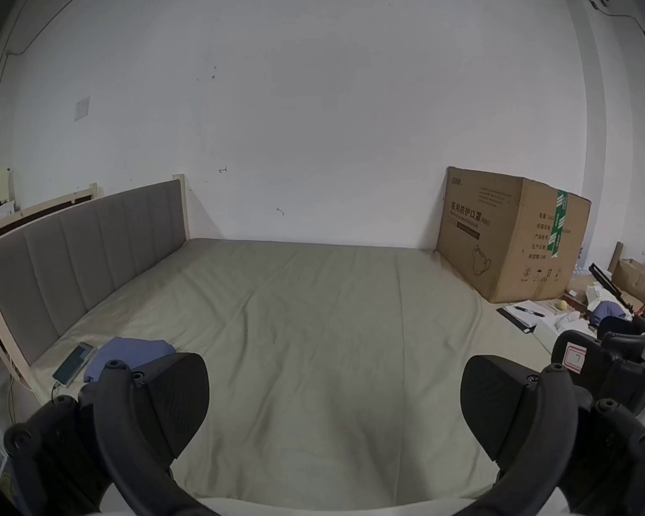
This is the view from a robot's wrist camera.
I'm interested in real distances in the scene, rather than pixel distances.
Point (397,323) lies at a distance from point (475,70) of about 57.5 inches.
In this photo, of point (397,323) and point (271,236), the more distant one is point (271,236).
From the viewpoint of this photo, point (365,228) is 51.0 inches away.
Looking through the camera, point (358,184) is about 47.6 inches away.
